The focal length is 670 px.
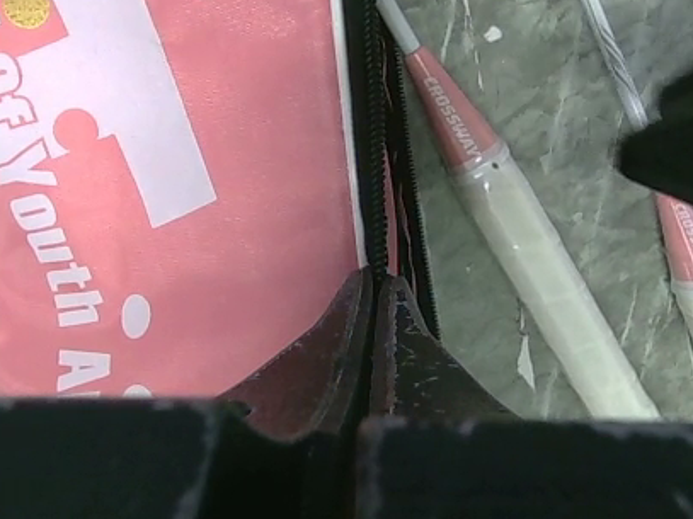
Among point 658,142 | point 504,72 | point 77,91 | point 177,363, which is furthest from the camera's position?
point 504,72

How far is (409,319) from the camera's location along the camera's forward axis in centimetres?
11.3

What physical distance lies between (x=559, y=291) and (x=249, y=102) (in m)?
0.140

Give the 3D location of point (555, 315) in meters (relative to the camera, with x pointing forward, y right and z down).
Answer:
(0.264, 0.084, 0.022)

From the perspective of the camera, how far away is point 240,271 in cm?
21.8

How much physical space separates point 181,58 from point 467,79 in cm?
10.9

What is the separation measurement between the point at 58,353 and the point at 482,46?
0.608ft

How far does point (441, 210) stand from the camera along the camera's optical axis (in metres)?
0.263

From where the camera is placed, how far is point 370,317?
115mm

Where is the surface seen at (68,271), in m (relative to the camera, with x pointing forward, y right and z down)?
(0.221, -0.088, 0.003)

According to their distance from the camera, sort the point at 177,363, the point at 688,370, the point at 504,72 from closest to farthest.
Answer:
the point at 177,363, the point at 504,72, the point at 688,370

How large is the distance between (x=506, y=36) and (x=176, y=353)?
0.167m

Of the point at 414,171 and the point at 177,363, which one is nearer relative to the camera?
the point at 177,363

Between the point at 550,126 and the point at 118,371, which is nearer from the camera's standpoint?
the point at 118,371

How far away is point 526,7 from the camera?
0.815 feet

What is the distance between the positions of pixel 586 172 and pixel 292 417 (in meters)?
0.229

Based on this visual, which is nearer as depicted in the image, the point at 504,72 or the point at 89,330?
the point at 89,330

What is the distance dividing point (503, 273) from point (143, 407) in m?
0.250

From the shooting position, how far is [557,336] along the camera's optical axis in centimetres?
26.8

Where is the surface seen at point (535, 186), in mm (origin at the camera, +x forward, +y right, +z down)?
(267, 78, -30)

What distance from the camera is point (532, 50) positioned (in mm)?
253

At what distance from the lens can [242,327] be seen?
22.3 centimetres

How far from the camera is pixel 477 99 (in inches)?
9.99
